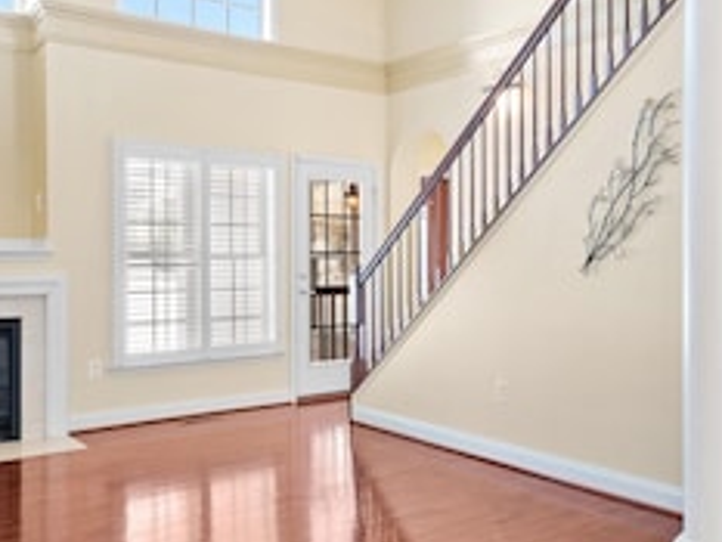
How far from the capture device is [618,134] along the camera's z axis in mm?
4173

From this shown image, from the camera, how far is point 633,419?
4.20 meters

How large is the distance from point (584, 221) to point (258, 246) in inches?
137

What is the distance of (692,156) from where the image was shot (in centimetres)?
247

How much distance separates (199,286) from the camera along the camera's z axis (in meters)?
6.85

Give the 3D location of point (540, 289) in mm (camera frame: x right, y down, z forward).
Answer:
(1057, 107, 4681)

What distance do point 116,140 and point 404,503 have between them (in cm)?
368

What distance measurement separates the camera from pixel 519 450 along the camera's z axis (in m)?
4.85

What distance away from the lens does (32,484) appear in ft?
16.2

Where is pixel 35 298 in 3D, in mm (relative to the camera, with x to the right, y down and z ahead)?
(-2269, 196, 6104)

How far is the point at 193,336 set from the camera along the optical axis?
6.82 meters

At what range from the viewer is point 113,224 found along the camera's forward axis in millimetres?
6413

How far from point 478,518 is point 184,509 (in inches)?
59.9

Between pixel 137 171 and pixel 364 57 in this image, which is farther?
pixel 364 57

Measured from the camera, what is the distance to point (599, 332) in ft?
14.2

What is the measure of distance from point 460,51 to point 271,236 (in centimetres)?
233

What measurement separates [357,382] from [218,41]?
119 inches

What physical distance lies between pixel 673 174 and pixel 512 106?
2.38m

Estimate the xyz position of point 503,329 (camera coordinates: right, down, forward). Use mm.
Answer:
(890, 357, 4959)
